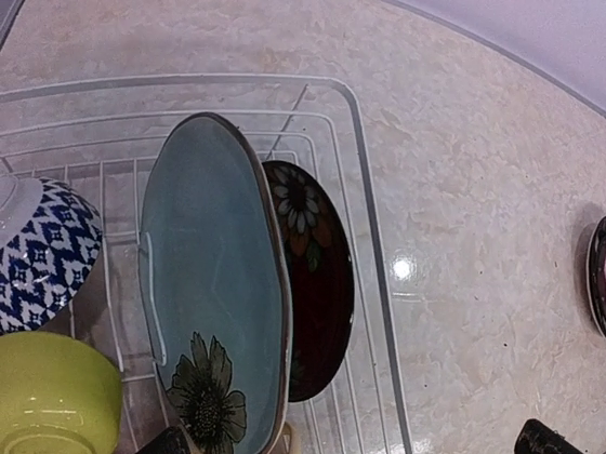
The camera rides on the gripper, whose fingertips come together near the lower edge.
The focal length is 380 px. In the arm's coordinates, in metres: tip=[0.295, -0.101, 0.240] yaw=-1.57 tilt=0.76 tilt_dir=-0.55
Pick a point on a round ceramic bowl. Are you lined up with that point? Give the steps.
Round ceramic bowl: at (49, 224)
Spot straight below the gripper: (293, 413)
Error right in the image ≈ -0.122 m
Error up in the image ≈ 0.085 m
Image right, in the arm's axes = (cos(yaw), sin(yaw)) = (cos(-1.57), sin(-1.57)) = (0.001, -1.000)
Image up, in the arm's axes = (-sin(yaw), cos(yaw)) = (1.000, 0.001)
Move = error right × image right + error up × image up = -0.122 × (0.001, -1.000) + 0.085 × (1.000, 0.001) = (0.085, 0.122) m
New position = tip + move = (0.295, -0.101) + (0.085, 0.122) = (0.380, 0.021) m
Length of the move = √(0.085² + 0.122²) = 0.149 m
Lined up (within 0.02 m)? 0.149 ≥ 0.02, so no
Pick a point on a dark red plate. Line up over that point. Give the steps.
Dark red plate: at (316, 245)
Spot straight below the gripper: (293, 413)
Error right in the image ≈ 0.037 m
Error up in the image ≈ 0.082 m
Image right, in the arm's axes = (cos(yaw), sin(yaw)) = (cos(-1.57), sin(-1.57)) = (0.001, -1.000)
Image up, in the arm's axes = (-sin(yaw), cos(yaw)) = (1.000, 0.001)
Move = error right × image right + error up × image up = 0.037 × (0.001, -1.000) + 0.082 × (1.000, 0.001) = (0.082, -0.037) m
New position = tip + move = (0.295, -0.101) + (0.082, -0.037) = (0.377, -0.138) m
Length of the move = √(0.082² + (-0.037)²) = 0.090 m
Lined up before the move (within 0.02 m)? 0.090 ≥ 0.02, so no
